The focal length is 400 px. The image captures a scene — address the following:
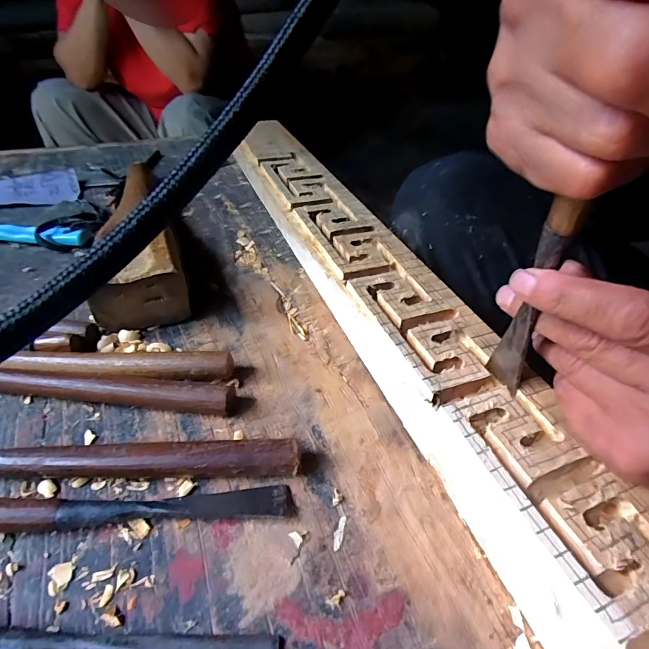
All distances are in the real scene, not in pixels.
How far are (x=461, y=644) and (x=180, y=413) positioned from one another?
0.18 meters

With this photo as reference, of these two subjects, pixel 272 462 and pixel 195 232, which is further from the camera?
pixel 195 232

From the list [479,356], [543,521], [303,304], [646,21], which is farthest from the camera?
[303,304]

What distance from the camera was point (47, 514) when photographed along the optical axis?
0.19m

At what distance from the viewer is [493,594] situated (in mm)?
179

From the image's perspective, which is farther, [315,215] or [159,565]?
[315,215]

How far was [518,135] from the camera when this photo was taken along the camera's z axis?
0.15m

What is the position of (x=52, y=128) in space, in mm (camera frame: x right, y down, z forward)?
(-589, -423, 864)

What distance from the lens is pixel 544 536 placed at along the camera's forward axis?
169 millimetres

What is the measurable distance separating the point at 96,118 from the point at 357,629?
1.09 m

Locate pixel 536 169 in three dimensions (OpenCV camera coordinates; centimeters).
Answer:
(7.8, -5.7, 14.7)

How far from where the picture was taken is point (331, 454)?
228mm

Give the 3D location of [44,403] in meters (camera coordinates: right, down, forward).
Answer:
(-0.173, 0.049, 0.247)

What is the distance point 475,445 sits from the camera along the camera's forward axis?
20.0 centimetres

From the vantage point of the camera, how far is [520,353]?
214 millimetres

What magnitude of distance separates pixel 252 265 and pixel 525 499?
0.912 ft

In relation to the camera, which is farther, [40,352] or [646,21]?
[40,352]

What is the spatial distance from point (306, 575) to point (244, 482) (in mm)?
55

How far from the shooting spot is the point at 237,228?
0.42m

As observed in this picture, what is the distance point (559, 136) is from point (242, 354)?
8.61 inches

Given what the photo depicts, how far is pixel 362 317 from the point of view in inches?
11.13

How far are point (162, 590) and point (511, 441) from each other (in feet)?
0.59

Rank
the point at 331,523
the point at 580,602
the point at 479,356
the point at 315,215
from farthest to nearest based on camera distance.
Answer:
the point at 315,215 → the point at 479,356 → the point at 331,523 → the point at 580,602
